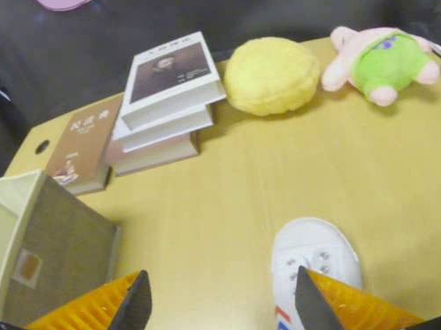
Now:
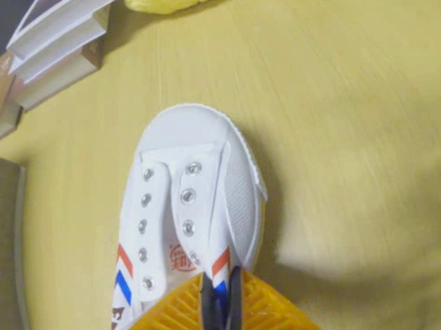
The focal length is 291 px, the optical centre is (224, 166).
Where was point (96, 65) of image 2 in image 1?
[197, 150]
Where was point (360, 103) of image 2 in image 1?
[412, 208]
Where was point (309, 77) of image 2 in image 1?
[378, 187]
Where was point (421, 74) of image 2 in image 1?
out of view
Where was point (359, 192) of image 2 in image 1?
[408, 268]
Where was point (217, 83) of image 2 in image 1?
[310, 185]
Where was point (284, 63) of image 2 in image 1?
[360, 174]
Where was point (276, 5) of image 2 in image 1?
[349, 121]
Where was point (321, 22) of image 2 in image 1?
[385, 141]
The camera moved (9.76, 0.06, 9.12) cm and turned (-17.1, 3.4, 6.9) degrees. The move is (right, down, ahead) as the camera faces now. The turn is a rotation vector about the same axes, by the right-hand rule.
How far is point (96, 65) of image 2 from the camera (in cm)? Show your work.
Match in image 1: (197, 150)
Lens distortion: too large to triangulate
Depth by eye ≈ 36.4 cm
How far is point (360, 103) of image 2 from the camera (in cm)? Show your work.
Match in image 1: (412, 208)
Lens distortion: too large to triangulate
Depth by eye ≈ 23.0 cm
